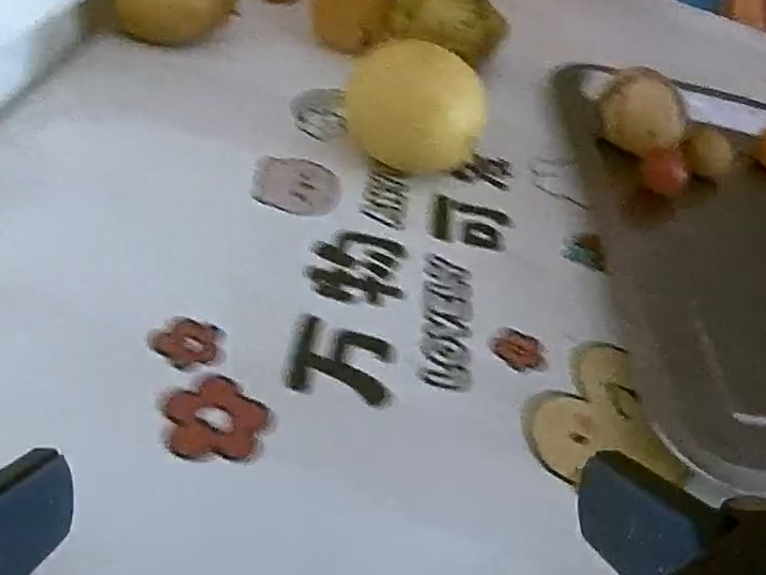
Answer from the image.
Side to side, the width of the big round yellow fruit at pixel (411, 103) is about 6 centimetres.
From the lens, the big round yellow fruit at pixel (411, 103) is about 30 centimetres away.
